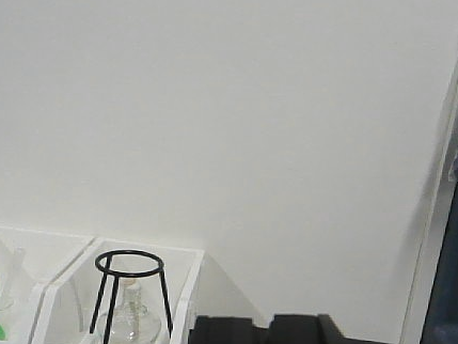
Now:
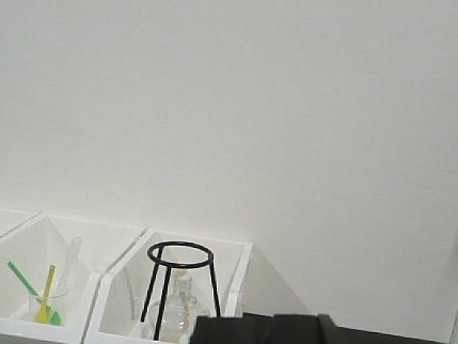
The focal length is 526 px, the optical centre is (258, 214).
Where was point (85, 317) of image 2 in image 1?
[29, 331]
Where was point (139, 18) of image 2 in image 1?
[84, 24]
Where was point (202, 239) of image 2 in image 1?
[152, 247]
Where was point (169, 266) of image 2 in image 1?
[117, 275]
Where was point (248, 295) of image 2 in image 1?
[199, 303]
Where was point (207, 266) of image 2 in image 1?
[157, 274]
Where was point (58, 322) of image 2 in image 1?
[1, 336]
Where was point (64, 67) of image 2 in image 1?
[6, 73]
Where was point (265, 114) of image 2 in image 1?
[214, 121]
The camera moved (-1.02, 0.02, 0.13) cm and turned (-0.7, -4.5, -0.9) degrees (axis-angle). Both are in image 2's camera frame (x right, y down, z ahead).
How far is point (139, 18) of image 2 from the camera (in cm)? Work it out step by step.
In image 1: (84, 24)
Lens distortion: small
Without the rotation = (84, 24) rotated by (0.7, 4.5, 0.9) degrees = (131, 19)
Disparity in x = 131 - 139 = -8 px, too small to triangulate
Estimated depth ≈ 70.1 cm
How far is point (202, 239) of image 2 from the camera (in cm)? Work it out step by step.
In image 1: (152, 247)
Lens distortion: small
Without the rotation = (152, 247) rotated by (0.7, 4.5, 0.9) degrees = (194, 239)
Disparity in x = 194 - 202 = -8 px, too small to triangulate
Estimated depth ≈ 77.4 cm
